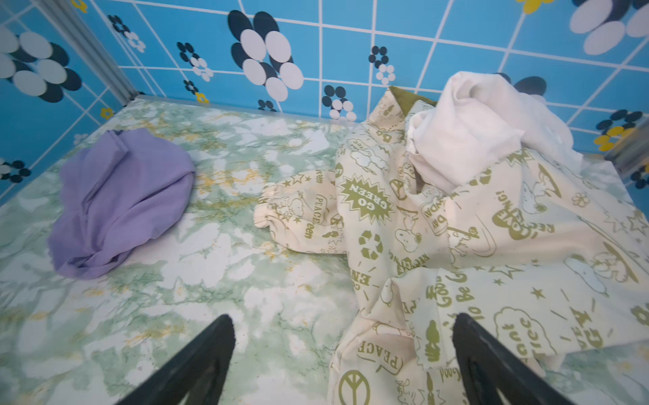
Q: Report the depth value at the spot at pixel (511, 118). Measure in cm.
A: The depth is 28 cm.
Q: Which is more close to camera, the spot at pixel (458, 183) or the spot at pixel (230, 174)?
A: Looks like the spot at pixel (458, 183).
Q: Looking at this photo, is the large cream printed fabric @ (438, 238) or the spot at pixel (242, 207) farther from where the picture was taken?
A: Looks like the spot at pixel (242, 207).
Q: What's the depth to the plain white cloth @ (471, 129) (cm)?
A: I'd say 26 cm.
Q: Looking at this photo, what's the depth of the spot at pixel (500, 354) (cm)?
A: Around 7 cm.
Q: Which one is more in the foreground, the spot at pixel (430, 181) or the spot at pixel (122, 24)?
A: The closer one is the spot at pixel (430, 181).
